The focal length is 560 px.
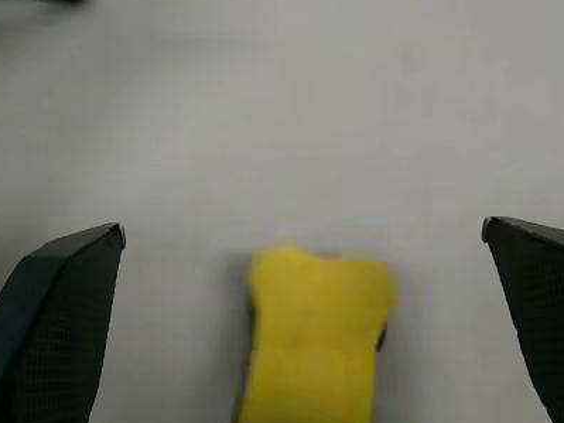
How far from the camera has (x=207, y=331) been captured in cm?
13.5

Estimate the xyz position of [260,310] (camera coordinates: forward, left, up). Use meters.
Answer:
(0.128, 0.005, -0.023)

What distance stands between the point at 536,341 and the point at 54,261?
0.244ft

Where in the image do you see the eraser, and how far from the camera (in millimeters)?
(306, 384), 124 millimeters

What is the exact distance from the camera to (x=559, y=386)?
0.084m

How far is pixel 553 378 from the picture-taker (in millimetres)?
86

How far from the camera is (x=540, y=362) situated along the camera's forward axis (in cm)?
9.0

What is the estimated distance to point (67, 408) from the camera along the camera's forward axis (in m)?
0.074

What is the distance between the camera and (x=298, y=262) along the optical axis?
0.436ft

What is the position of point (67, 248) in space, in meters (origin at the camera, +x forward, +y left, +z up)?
(0.081, 0.032, -0.005)

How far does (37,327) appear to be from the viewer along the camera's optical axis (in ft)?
0.211

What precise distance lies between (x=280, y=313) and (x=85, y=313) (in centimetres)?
5.6

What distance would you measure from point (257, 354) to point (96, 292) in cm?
4.9

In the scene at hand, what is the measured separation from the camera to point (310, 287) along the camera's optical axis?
131 mm
